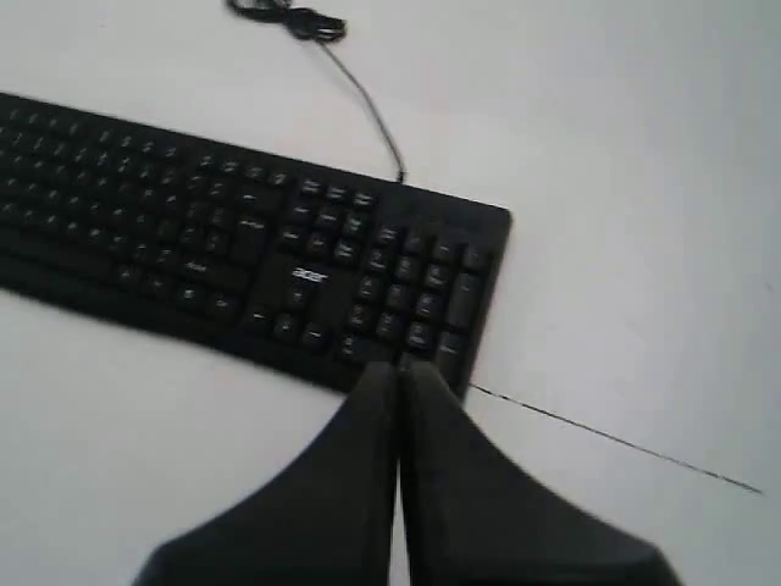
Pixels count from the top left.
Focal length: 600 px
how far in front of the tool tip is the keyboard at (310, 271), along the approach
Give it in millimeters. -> 263 millimeters
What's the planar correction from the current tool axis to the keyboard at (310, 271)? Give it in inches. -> left by 2.0 inches, down by 2.5 inches
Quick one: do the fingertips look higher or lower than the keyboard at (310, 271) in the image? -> lower
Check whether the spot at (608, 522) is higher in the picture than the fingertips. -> no
